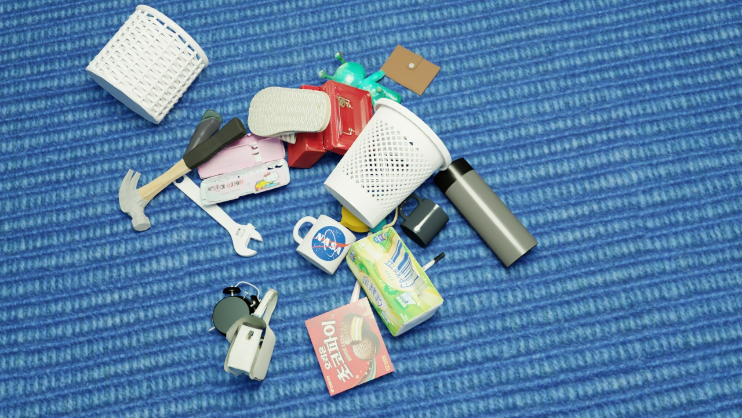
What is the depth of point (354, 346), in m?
1.05
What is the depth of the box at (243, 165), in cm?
119.1
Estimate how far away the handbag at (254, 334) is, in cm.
103.6
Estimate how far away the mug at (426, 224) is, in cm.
111.7
